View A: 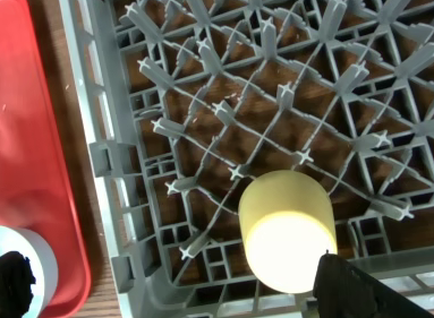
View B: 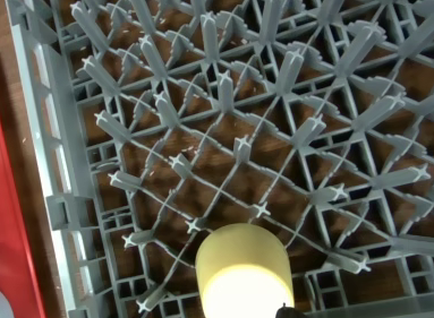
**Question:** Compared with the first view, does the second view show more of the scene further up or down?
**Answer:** Up

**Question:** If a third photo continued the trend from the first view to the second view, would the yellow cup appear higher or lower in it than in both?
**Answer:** Lower

